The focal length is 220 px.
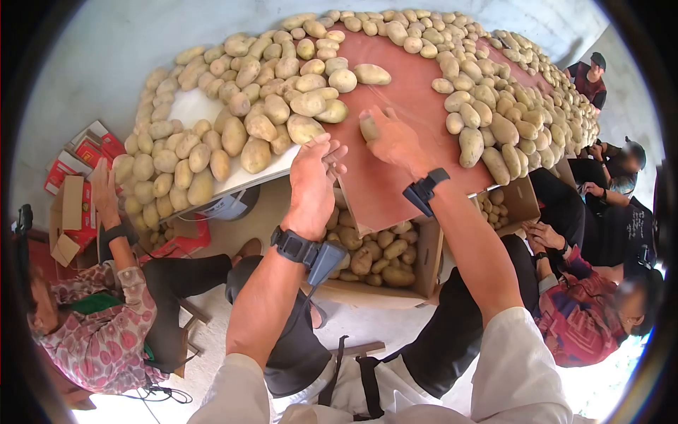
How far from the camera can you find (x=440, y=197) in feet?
1.005

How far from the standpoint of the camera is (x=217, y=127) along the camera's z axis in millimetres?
433

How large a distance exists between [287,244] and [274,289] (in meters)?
0.071

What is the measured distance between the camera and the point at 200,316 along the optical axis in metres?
0.726

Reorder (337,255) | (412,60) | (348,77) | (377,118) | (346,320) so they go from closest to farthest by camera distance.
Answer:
(337,255) → (377,118) → (348,77) → (412,60) → (346,320)

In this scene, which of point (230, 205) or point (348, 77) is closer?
point (348, 77)

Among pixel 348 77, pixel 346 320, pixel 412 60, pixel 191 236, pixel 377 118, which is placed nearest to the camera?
pixel 377 118

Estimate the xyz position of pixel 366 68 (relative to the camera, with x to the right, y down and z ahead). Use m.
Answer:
(0.068, -0.367, 0.454)

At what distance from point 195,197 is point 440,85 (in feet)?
2.261

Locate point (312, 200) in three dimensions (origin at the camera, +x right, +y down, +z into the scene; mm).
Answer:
(-36, -19, 284)

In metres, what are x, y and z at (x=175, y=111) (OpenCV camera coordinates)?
(-0.513, -0.324, 0.472)

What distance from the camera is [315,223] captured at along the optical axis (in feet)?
0.958

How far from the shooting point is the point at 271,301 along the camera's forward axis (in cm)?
28.0

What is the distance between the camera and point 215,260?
70.3 centimetres

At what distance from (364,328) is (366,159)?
25.61 inches

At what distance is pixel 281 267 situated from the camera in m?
0.283

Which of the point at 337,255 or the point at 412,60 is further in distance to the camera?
the point at 412,60

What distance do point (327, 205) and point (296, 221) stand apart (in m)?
0.055

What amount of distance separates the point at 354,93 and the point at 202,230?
74.1cm

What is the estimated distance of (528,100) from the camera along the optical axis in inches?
16.35

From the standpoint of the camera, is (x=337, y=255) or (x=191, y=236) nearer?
(x=337, y=255)

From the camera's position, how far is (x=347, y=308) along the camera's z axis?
78.0cm

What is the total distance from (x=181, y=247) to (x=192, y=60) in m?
0.673
